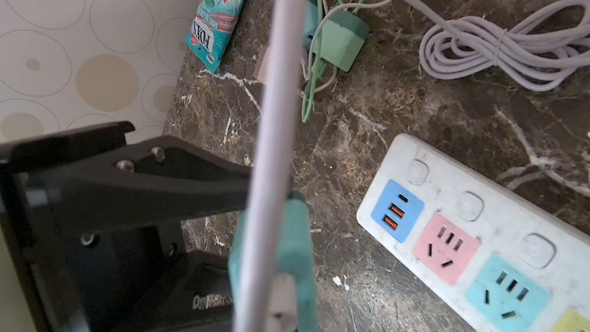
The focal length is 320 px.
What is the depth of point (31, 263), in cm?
11.8
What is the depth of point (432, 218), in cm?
22.3
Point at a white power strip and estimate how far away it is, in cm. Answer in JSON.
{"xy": [585, 294], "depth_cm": 16.5}
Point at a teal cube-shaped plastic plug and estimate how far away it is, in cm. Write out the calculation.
Location: (346, 32)
Edges: (322, 28), (360, 49)
Apparent span = √((360 - 322)² + (49 - 28)²) = 43 px
Actual span ≈ 4.2 cm
Depth = focal length · actual span / apparent span = 320 · 4.2 / 43 = 31.3 cm
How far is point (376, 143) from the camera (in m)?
0.296
